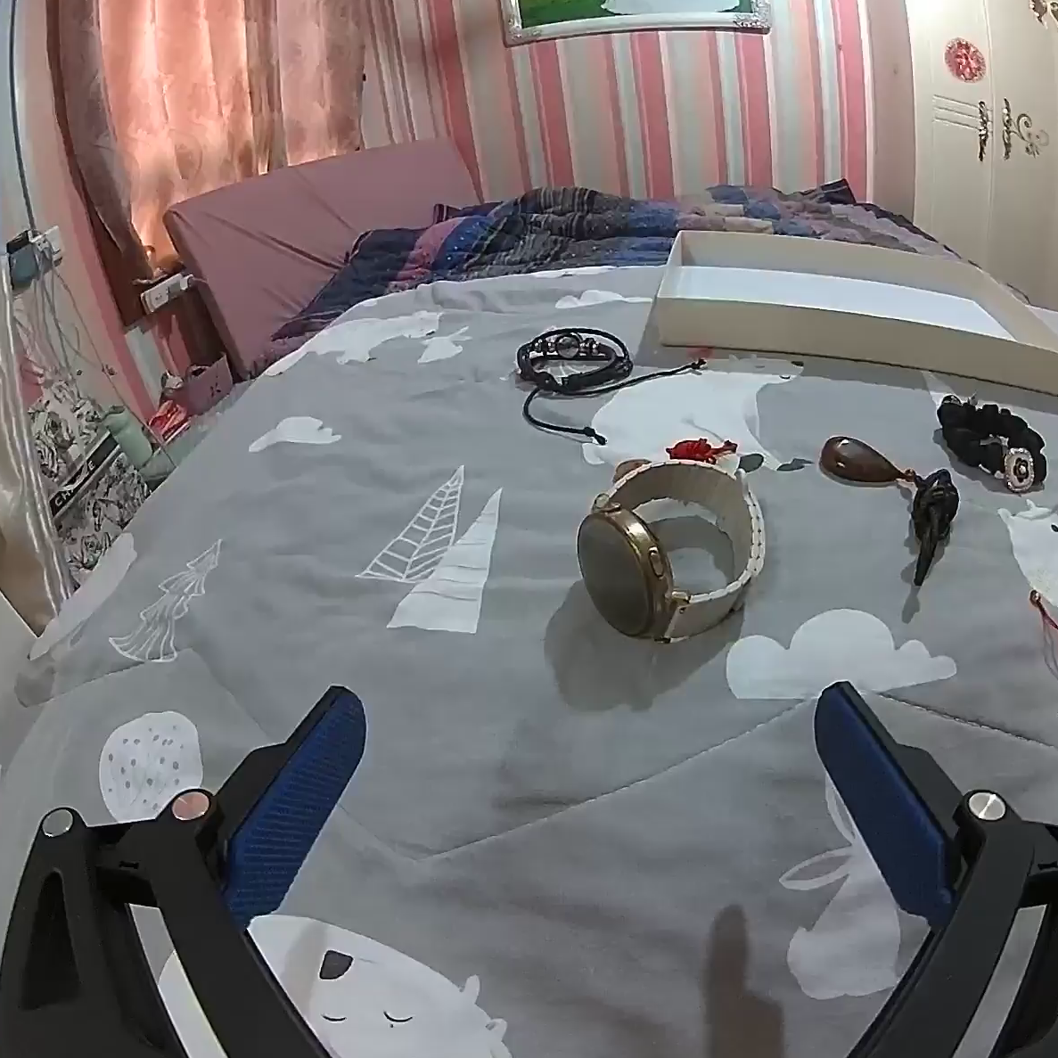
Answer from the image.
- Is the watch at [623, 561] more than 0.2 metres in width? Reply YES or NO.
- NO
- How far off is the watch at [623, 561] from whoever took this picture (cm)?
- 16.7 centimetres
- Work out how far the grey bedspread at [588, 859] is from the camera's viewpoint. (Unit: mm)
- 128 millimetres
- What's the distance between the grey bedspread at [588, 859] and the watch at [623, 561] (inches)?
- 3.4 inches
